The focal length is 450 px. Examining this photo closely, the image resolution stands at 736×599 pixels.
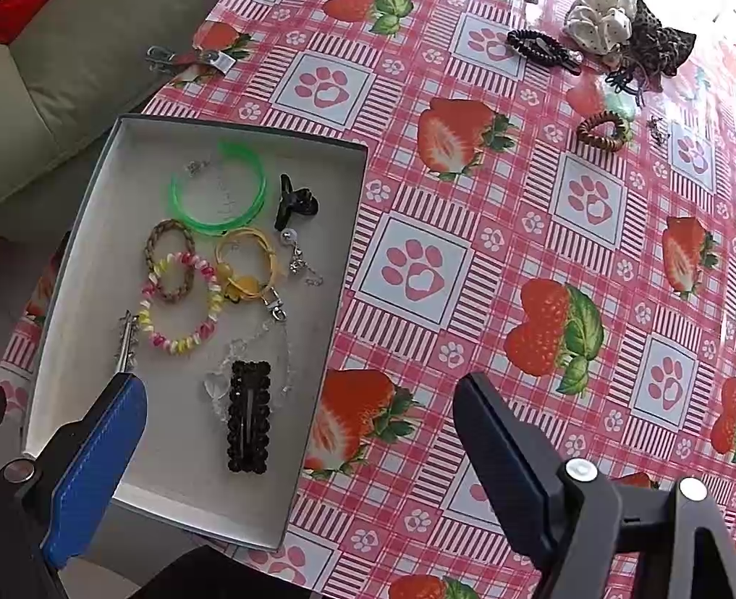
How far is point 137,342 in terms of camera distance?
0.999ft

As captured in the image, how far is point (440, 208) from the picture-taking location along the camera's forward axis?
346 mm

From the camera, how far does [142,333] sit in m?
0.302

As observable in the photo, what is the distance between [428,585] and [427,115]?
1.261 ft

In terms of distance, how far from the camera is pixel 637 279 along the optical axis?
1.143 feet

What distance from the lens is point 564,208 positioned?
0.354m

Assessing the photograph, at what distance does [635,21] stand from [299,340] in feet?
1.617

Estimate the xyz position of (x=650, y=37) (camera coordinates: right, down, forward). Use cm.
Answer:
(33.8, -27.8, 36.5)

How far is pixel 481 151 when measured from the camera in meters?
0.358

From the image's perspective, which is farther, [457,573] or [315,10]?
[315,10]

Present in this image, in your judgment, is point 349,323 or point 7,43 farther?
point 7,43

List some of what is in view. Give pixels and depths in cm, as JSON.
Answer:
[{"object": "white tray", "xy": [79, 318], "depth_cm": 30.4}, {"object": "strawberry-print tablecloth", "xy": [549, 231], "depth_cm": 34.9}]

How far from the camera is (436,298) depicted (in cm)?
33.3

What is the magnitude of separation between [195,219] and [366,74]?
200mm

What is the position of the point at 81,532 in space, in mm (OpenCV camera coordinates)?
(-58, 52, 71)

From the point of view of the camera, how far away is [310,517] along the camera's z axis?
30.1cm

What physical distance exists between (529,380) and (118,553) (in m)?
0.935

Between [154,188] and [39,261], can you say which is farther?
[39,261]
